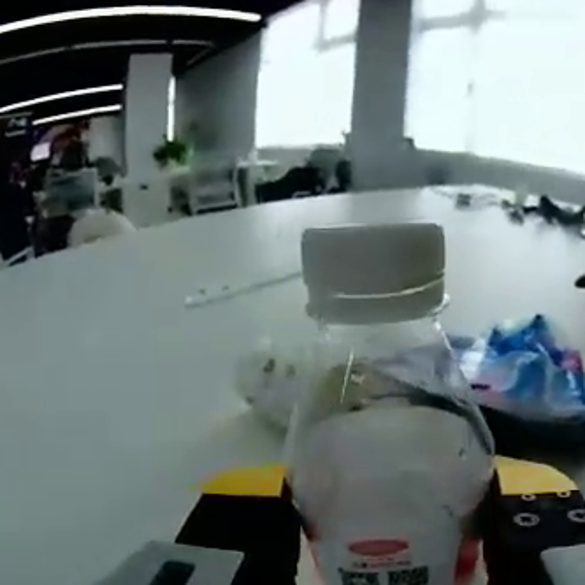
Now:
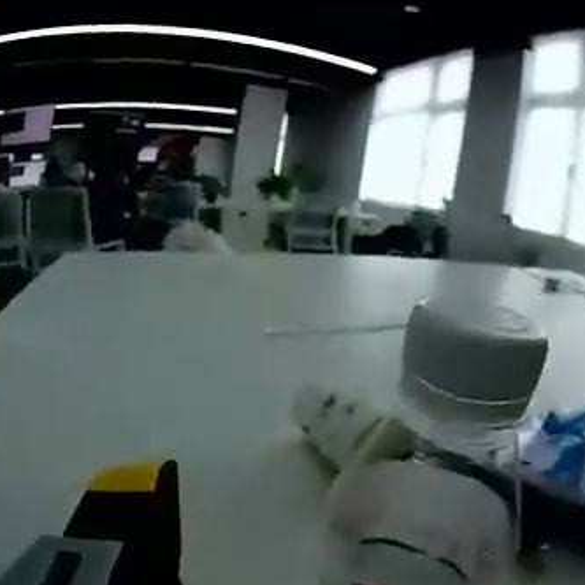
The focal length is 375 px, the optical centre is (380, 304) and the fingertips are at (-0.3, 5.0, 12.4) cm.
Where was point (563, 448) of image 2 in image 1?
[519, 366]
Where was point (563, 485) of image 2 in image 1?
[527, 403]
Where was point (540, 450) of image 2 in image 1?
[495, 371]
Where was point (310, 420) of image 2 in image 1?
[253, 391]
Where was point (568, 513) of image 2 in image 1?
[541, 433]
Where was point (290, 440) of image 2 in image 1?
[237, 413]
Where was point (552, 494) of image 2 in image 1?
[521, 416]
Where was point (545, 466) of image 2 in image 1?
[505, 386]
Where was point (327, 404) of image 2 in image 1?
[267, 370]
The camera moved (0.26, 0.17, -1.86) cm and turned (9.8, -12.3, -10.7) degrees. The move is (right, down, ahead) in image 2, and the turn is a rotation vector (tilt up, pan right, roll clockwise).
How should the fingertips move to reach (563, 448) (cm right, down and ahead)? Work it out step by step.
Same point in image 1: (519, 366)
Lens distortion: too large to triangulate
Depth ~ 21.2 cm
Right of the camera ~ 12.0 cm
Down from the camera ~ 9.5 cm
From the fingertips = (right, down, depth) - fingertips = (12.0, 9.5, 21.2) - (-0.3, 5.0, 12.4) = (12.3, 4.5, 8.8) cm
Would the fingertips close on that exact spot? no
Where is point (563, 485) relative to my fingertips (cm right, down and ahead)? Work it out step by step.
Same point in image 1: (527, 403)
Lens distortion: too large to triangulate
Depth ~ 20.1 cm
Right of the camera ~ 11.8 cm
Down from the camera ~ 11.8 cm
From the fingertips = (right, down, depth) - fingertips = (11.8, 11.8, 20.1) - (-0.3, 5.0, 12.4) = (12.1, 6.8, 7.7) cm
Would the fingertips close on that exact spot? no
